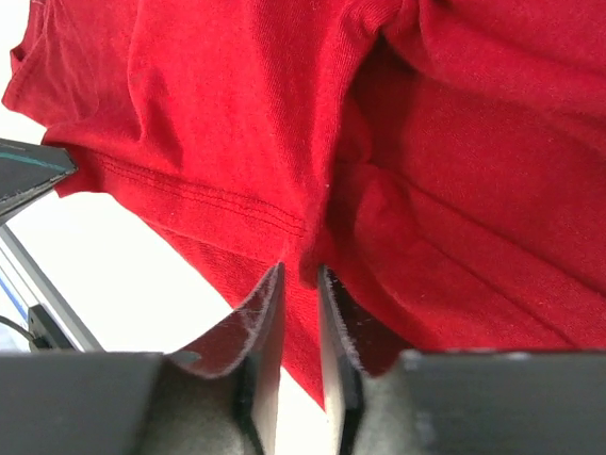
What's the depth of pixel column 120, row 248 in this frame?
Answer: Its depth is about 28.4 centimeters.
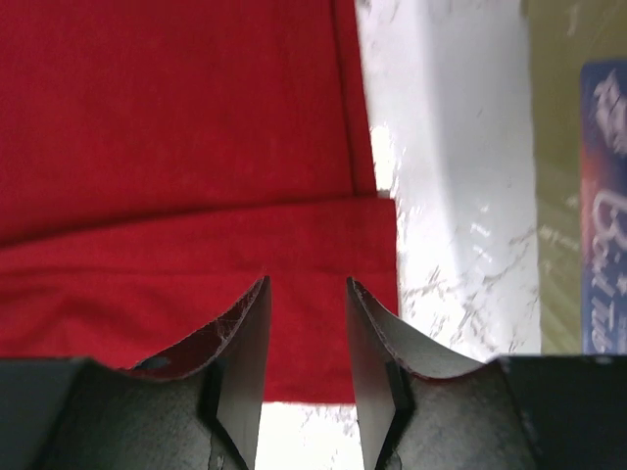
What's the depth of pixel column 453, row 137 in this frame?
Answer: Its depth is about 17.7 centimeters.
